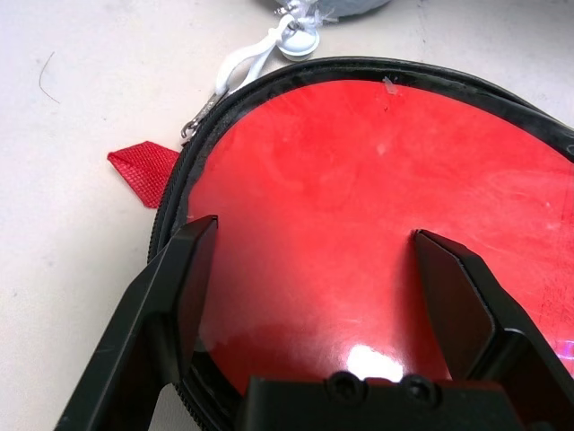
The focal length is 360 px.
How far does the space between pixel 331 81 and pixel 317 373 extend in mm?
125

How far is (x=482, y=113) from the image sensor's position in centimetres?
16.1

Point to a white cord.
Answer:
(258, 61)

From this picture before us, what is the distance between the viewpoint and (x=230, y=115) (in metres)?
0.154

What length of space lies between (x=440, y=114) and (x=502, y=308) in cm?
10.3

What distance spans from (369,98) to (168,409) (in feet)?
0.506

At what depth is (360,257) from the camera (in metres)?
0.130

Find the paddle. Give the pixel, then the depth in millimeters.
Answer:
[341,152], 148 millimeters

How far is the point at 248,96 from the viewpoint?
157 mm

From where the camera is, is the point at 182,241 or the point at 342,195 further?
the point at 342,195

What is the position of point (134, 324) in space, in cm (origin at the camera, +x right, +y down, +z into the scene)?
(-3.2, 2.2, 7.3)

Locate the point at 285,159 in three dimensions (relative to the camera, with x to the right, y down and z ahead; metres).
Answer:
(-0.001, -0.024, 0.145)

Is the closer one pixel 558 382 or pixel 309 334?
pixel 558 382

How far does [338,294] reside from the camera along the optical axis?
4.86 inches

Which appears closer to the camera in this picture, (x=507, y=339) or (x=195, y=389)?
(x=507, y=339)

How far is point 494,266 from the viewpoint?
0.132 meters

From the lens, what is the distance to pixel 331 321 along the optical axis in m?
0.120

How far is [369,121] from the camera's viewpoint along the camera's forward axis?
155 millimetres

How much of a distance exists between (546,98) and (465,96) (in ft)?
0.239
